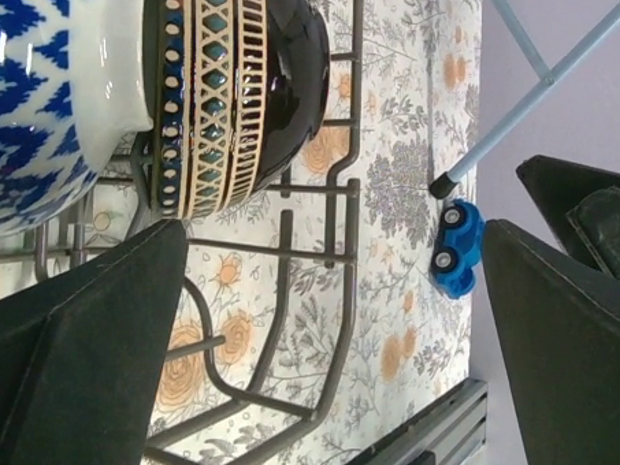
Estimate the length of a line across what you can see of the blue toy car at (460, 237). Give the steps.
Real span ≈ 9.7 cm
Edges: (447, 296), (468, 203)
Span in pixels = √((468 − 447)² + (296 − 203)²) = 95 px
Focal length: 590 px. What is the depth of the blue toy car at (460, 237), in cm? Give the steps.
Depth = focal length × real span / span in pixels = 590 × 9.7 / 95 = 60.2 cm
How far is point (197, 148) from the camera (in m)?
0.17
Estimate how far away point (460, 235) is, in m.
0.60
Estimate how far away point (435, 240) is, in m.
0.60
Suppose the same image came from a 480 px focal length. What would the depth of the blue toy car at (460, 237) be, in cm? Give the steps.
Depth = focal length × real span / span in pixels = 480 × 9.7 / 95 = 49.0 cm
